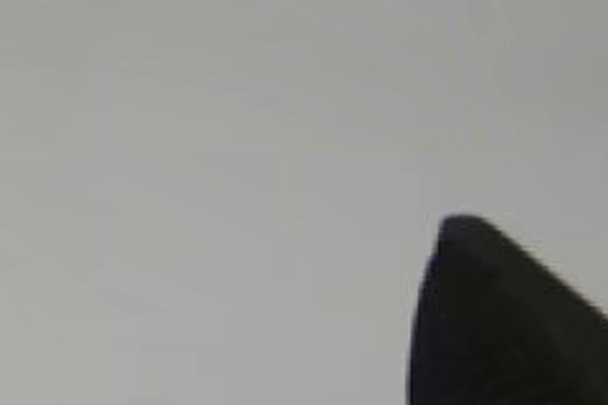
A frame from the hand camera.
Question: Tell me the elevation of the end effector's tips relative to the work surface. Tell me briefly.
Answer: I'd estimate 211 millimeters.

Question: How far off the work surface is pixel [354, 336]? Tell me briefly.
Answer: Its height is 0 millimeters.

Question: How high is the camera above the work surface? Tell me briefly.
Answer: The camera is at 321 millimeters.

